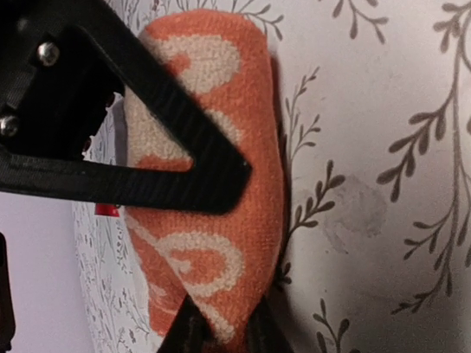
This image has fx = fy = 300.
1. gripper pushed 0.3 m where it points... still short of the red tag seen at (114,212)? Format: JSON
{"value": false}
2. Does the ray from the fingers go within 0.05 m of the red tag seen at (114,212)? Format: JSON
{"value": false}
